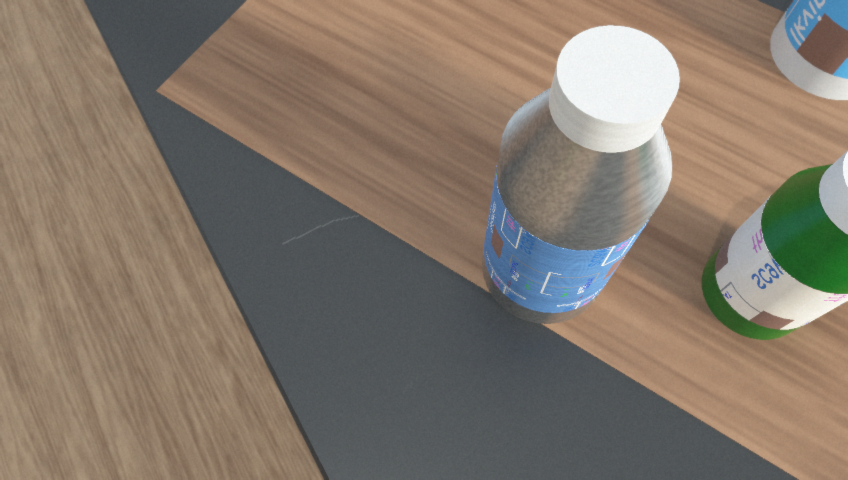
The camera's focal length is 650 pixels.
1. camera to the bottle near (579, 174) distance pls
17.5 cm
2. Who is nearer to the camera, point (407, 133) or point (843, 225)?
Point (843, 225)
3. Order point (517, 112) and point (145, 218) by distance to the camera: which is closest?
Point (517, 112)
